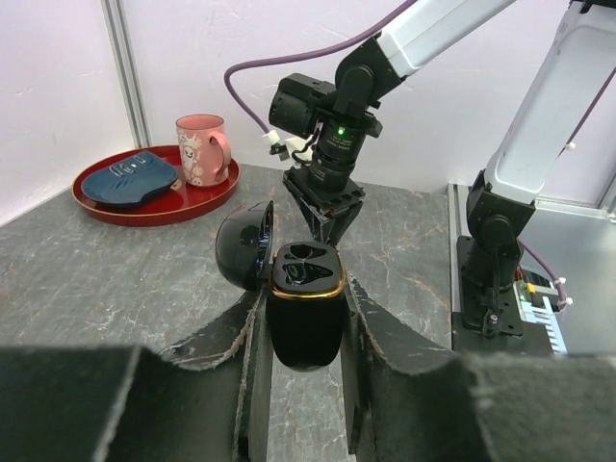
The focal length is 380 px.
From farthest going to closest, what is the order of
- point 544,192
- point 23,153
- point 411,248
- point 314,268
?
point 544,192
point 23,153
point 411,248
point 314,268

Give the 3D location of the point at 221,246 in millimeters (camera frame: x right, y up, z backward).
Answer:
(-27, -4, -111)

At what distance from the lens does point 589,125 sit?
661 mm

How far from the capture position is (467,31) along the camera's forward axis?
0.370m

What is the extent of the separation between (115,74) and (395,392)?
96.4cm

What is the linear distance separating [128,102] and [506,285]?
0.861m

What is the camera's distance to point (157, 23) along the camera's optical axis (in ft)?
2.523

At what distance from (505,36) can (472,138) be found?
17.8 centimetres

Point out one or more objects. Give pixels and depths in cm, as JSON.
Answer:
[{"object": "charging case", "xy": [305, 308], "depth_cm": 11.4}, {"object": "lid", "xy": [243, 245], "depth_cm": 11.1}]

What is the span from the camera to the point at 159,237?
0.596 m

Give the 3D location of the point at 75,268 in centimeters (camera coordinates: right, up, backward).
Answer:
(-33.5, -5.1, -52.7)

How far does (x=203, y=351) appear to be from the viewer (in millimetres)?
75

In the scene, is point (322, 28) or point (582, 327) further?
point (322, 28)

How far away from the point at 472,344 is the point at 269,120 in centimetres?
36.5

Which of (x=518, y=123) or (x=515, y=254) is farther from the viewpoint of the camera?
(x=515, y=254)

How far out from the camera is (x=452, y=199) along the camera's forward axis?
73.0 centimetres

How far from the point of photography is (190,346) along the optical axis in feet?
0.259

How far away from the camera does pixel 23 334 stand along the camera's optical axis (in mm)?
429
